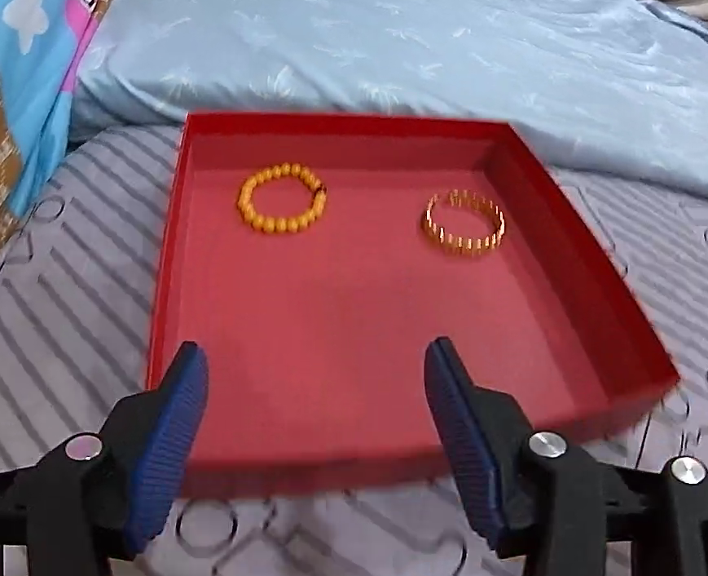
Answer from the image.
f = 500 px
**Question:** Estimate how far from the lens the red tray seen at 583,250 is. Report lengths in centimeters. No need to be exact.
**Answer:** 28 centimeters

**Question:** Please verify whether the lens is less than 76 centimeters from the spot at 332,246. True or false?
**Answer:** True

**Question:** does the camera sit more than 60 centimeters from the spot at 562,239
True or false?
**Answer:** False

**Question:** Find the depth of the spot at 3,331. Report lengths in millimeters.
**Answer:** 221 millimeters

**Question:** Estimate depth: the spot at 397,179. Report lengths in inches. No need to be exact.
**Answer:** 14 inches

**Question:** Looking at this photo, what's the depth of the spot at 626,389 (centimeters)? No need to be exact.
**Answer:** 24 centimeters

